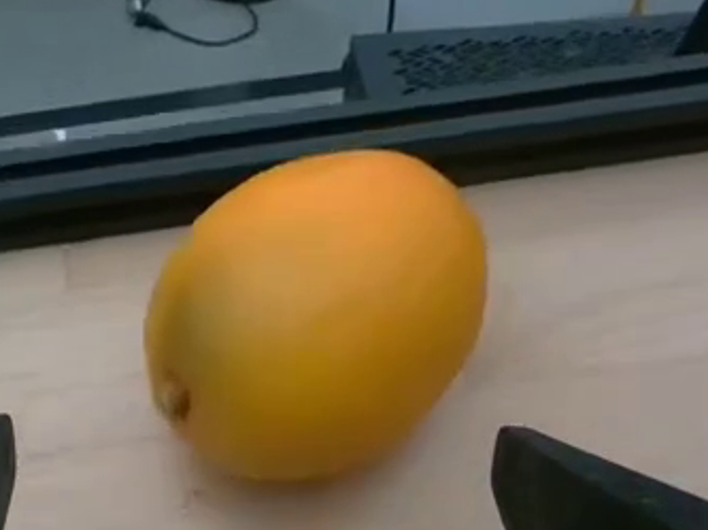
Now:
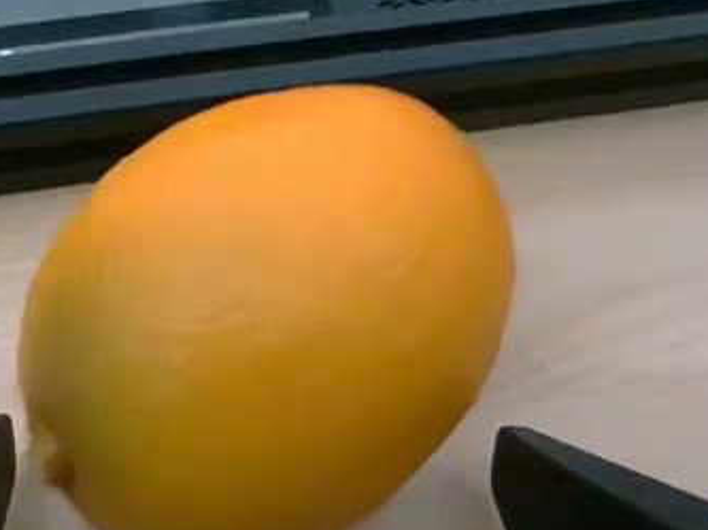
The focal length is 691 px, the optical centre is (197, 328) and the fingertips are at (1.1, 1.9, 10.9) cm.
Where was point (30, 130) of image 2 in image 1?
[130, 188]
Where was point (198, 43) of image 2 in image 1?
[251, 123]
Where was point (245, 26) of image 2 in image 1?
[287, 108]
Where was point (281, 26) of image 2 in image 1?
[317, 109]
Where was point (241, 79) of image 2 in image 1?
[287, 148]
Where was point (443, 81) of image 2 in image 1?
[449, 146]
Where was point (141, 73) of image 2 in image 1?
[207, 145]
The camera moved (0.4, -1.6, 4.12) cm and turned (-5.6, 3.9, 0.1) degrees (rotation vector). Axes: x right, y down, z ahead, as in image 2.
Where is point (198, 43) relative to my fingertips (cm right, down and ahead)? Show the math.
Same point in image 1: (251, 123)
Lens distortion: small
Without the rotation = (251, 123) rotated by (5.6, -3.9, -0.1) degrees = (204, 48)
Disparity in x = 204 - 198 = 6 px, too small to triangulate
Depth ~ 14.2 cm
Right of the camera = (x - centre x) * depth / focal length = (198 - 197) * 14.2 / 691 = 0.0 cm
Down from the camera = (y - centre y) * depth / focal length = (43 - 328) * 14.2 / 691 = -5.9 cm
Offset = (right, down, depth) - fingertips = (0.0, -5.9, 14.2) - (1.1, 1.9, 10.9) = (-1.1, -7.8, 3.3) cm
Is that point where the fingertips would close? no
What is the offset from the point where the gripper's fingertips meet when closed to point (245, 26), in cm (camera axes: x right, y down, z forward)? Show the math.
Same point in image 1: (287, 108)
Lens distortion: small
Without the rotation = (287, 108) rotated by (5.6, -3.9, -0.1) degrees = (241, 33)
Disparity in y = 33 - 26 = 7 px, too small to triangulate
Depth ~ 14.4 cm
Right of the camera = (x - centre x) * depth / focal length = (245 - 197) * 14.4 / 691 = 1.0 cm
Down from the camera = (y - centre y) * depth / focal length = (26 - 328) * 14.4 / 691 = -6.3 cm
Offset = (right, down, depth) - fingertips = (1.0, -6.3, 14.4) - (1.1, 1.9, 10.9) = (-0.1, -8.2, 3.5) cm
Is that point where the fingertips would close? no
